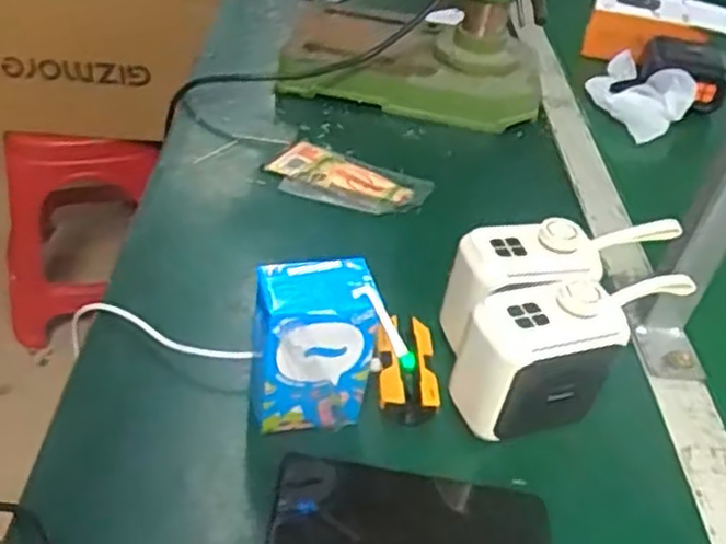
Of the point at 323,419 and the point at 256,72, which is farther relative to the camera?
the point at 256,72

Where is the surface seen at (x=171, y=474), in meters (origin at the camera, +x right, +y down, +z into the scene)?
(-0.114, 0.120, 0.447)

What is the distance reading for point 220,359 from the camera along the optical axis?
0.504 metres

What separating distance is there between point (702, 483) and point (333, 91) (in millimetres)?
527

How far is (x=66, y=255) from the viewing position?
1891 mm

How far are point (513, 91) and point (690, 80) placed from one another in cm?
20.9

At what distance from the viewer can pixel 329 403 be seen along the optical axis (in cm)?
47.8

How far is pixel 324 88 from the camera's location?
0.831 meters

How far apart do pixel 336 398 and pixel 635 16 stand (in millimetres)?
724

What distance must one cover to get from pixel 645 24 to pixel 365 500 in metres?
0.725

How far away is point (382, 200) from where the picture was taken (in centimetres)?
69.5

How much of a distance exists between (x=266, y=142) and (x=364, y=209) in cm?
14.3

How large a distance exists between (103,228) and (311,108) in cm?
116.8

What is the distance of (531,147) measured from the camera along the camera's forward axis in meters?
0.808

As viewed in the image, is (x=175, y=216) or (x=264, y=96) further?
(x=264, y=96)

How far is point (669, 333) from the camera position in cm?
60.6

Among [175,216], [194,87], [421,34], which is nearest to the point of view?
[175,216]

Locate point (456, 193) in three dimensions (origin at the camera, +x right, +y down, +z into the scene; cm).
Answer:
(8.4, -7.3, 71.5)

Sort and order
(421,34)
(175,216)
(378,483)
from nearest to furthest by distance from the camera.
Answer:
(378,483)
(175,216)
(421,34)

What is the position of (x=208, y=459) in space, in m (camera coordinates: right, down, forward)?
(-0.094, 0.113, 0.458)

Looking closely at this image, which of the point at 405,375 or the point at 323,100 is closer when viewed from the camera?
the point at 405,375

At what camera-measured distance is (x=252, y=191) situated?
2.271 feet

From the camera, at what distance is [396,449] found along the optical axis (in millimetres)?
489
